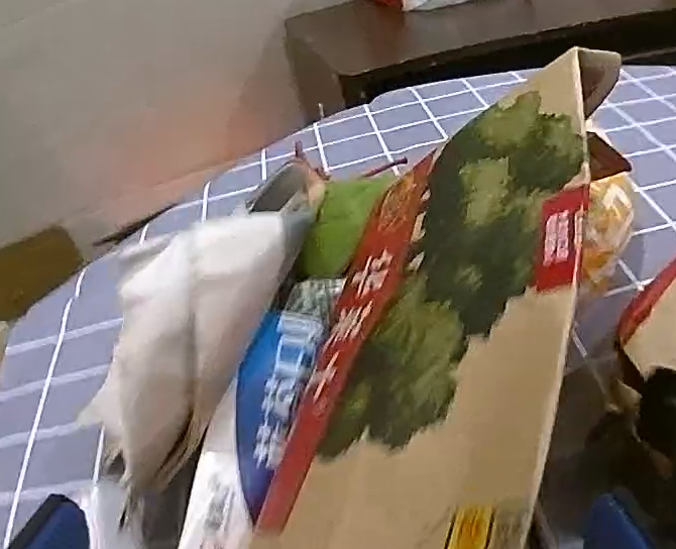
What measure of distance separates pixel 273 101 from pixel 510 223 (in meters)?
1.025

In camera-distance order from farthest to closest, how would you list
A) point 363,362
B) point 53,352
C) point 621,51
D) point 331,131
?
point 621,51, point 331,131, point 53,352, point 363,362

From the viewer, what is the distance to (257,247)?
0.175 metres

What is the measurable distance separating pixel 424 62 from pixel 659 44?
36.3cm

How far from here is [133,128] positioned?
1069 millimetres

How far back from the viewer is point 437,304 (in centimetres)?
14.9

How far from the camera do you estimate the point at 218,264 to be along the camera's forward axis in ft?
0.555

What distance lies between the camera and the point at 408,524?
0.114 m

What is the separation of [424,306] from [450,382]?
2.8 cm

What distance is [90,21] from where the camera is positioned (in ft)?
3.096

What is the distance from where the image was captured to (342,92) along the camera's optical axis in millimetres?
711

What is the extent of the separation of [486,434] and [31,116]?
1.102m

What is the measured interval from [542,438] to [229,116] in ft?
3.537

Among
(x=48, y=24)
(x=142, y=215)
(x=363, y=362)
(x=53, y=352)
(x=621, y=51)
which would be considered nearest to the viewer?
(x=363, y=362)

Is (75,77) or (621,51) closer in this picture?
(621,51)

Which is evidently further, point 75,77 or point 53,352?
point 75,77

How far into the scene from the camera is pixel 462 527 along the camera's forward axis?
10.5 cm

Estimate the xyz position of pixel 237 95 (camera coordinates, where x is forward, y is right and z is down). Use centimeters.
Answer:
(108.9, -18.0, -32.6)

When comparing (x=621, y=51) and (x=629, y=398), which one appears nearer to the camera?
(x=629, y=398)

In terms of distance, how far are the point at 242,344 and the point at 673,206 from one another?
0.745ft

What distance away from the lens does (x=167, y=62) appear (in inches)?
40.32

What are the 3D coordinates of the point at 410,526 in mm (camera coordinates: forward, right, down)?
(114, 14, 49)

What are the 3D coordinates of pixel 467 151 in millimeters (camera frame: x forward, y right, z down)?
(185, 39, -38)
